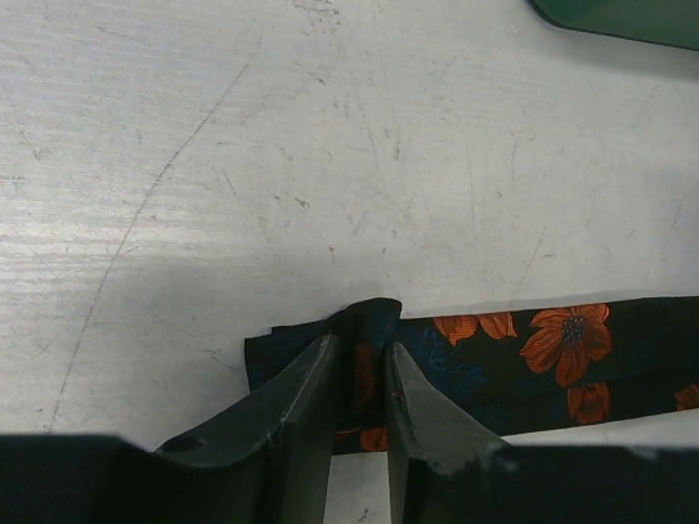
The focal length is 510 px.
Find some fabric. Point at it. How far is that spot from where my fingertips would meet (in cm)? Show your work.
Where the fingertips would meet: at (358, 351), depth ≈ 14.9 cm
Fabric: at (563, 367), depth ≈ 18.9 cm
Ahead = object depth − fingertip depth = 18.9 − 14.9 = 4.0 cm
Right of the fingertips ≈ 7.5 cm
Down from the fingertips ≈ 1.1 cm
Straight-line distance = √(ahead² + right² + down²) = √(4.0² + 7.5² + 1.1²) = 8.6 cm
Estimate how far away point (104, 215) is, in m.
0.133
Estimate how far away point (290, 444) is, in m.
0.080
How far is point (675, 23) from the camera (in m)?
0.200
